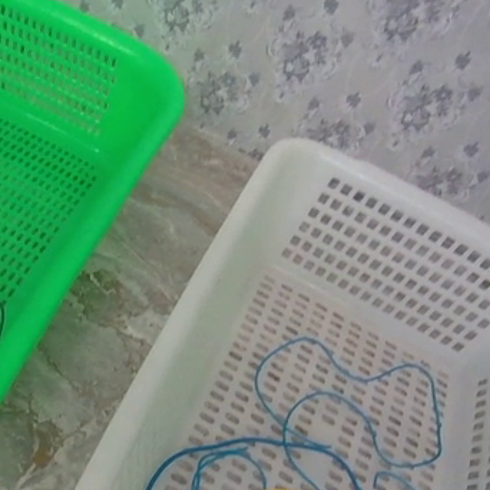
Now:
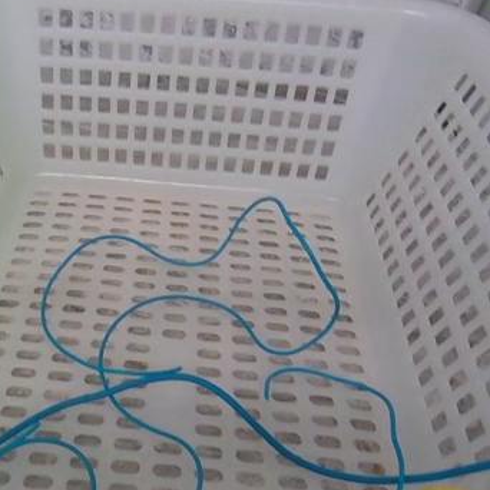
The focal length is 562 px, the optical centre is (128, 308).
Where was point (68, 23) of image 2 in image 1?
[345, 192]
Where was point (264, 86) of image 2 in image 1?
[450, 283]
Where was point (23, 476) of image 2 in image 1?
[226, 470]
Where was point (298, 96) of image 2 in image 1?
[469, 299]
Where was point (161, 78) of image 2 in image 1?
[386, 248]
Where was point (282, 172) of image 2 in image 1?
[432, 335]
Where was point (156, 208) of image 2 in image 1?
[339, 323]
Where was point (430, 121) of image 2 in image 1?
out of view
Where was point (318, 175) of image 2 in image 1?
[455, 347]
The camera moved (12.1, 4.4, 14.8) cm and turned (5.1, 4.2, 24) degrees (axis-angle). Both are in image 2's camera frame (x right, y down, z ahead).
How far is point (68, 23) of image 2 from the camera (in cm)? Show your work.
In image 1: (345, 192)
Lens distortion: small
Corrected for the turn = (345, 192) rotated by (-5.1, -4.2, -24) degrees = (244, 178)
Disparity in x = 244 - 68 = 176 px
Pixels from centre = 244 - 128 = 116 px
Depth = (focal length · move right - pixels from centre · move ahead) / disparity = (562 · 12.1 - 116 · 14.8) / 176 = (6800.2 - 1716.8) / 176 = 5083.4 / 176 = 28.9 cm
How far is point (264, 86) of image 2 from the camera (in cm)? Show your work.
In image 1: (450, 283)
Lens distortion: small
Corrected for the turn = (450, 283) rotated by (-5.1, -4.2, -24) degrees = (370, 217)
Disparity in y = 217 - 86 = 131 px
Pixels from centre = 217 - 308 = -91 px
Depth = (focal length · move down - pixels from centre · move ahead) / disparity = (562 · 4.4 - (-91) · 14.8) / 131 = (2472.8 - (-1346.8)) / 131 = 3819.6 / 131 = 29.2 cm
